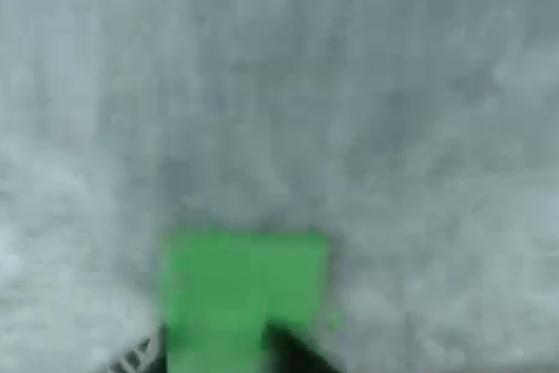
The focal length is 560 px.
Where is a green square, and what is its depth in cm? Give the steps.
Pixel: (231, 284)
Edges: (164, 305), (319, 308)
Size in pixels = √((319 − 164)² + (308 − 305)²) = 155 px
Real size ≈ 3.5 cm
Depth = focal length × real size / size in pixels = 560 × 3.5 / 155 = 12.6 cm
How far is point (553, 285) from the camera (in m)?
0.126
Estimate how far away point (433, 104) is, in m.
0.107
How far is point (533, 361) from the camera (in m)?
0.135
